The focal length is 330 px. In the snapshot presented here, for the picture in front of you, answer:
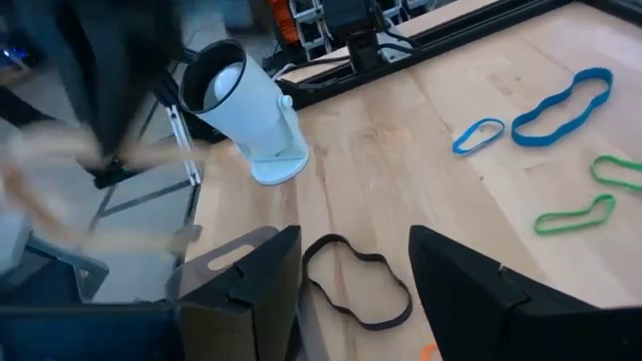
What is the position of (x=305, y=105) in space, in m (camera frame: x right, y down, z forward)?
(-0.033, -0.149, 0.633)

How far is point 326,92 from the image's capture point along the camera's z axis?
0.620 meters

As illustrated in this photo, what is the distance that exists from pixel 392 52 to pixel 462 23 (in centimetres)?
14.2

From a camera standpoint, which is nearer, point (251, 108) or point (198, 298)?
point (198, 298)

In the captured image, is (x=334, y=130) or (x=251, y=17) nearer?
(x=251, y=17)

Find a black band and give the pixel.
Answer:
(358,283)

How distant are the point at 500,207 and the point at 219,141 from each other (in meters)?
0.527

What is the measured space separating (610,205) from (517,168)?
91 millimetres

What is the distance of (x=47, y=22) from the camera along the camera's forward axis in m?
0.160

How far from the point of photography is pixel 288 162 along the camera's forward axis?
20.48 inches

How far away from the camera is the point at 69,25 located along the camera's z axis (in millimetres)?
164

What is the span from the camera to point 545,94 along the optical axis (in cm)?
43.6

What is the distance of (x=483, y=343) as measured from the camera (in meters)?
0.066

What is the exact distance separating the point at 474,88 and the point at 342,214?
0.285 metres

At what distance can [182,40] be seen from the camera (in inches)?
7.66

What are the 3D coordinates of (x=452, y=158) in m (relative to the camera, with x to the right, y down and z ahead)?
(0.168, -0.031, 0.421)

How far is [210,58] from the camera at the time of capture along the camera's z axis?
438 millimetres

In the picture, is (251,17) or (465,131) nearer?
(251,17)
